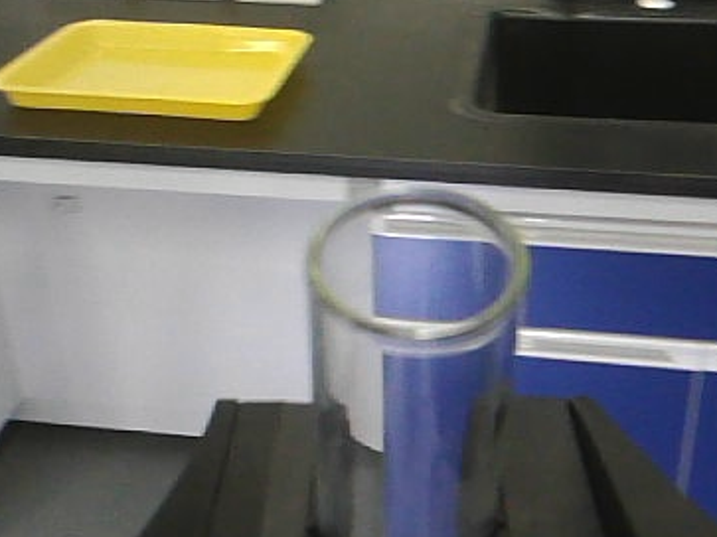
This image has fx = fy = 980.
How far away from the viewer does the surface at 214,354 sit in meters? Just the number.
1.61

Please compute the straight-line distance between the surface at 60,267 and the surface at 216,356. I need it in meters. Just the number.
0.28

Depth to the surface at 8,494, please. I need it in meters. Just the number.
1.62

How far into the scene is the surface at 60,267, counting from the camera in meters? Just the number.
1.58

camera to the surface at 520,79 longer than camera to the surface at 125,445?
nope

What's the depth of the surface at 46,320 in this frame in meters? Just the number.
1.64

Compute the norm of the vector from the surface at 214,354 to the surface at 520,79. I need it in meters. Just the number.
0.66

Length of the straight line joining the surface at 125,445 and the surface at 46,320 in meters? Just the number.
0.25

